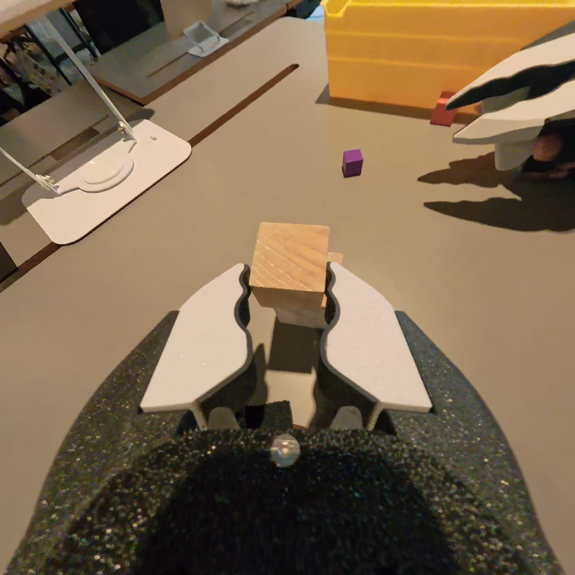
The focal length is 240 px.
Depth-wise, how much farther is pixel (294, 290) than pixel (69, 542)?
My estimate is 8.0 cm.
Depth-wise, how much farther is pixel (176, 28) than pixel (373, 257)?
My estimate is 112.7 cm.
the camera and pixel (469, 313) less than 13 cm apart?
no
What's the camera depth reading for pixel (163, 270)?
About 27.2 cm.
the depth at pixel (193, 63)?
It's 138.3 cm away.
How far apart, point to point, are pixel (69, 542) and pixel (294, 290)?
Around 9.7 cm, point to point.
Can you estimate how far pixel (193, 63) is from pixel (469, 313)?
I get 188.6 cm.
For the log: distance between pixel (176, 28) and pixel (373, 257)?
Around 196.8 cm, point to point.
